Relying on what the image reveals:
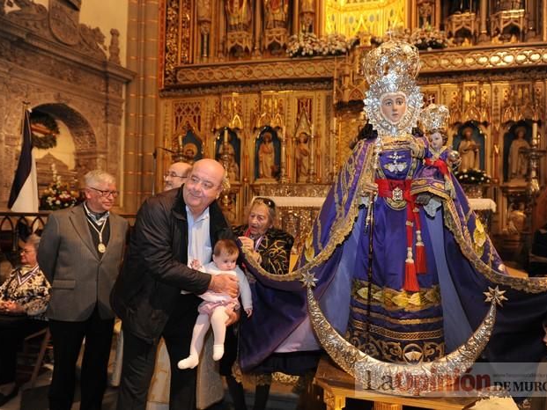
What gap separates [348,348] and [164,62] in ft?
36.8

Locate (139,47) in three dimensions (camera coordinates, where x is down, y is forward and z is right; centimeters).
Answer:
(-419, 1228, -354)

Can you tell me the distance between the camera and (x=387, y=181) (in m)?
3.31

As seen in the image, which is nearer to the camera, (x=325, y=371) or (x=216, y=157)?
(x=325, y=371)

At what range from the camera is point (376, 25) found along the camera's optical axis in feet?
40.7

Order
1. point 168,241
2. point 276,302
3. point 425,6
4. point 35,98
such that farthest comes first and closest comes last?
1. point 425,6
2. point 35,98
3. point 276,302
4. point 168,241

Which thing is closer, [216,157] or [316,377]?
[316,377]

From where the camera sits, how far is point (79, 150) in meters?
11.1

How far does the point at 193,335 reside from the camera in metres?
3.00

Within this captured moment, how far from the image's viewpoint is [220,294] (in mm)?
2967

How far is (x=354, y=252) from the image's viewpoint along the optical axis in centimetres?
341

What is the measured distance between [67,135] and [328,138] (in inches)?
247

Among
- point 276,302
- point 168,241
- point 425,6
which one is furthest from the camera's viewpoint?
point 425,6

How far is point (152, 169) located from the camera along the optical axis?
40.3 feet

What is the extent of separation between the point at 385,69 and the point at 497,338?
2.07 m

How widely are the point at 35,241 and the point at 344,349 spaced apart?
10.2 ft

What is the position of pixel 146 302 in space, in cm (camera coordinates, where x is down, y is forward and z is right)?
(60, 285, -78)

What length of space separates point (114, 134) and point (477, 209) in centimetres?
860

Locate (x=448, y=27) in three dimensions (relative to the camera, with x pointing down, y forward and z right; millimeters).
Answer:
(-4303, 11198, 4251)

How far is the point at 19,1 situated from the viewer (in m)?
9.03

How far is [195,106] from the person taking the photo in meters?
12.4

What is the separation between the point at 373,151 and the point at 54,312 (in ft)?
8.62
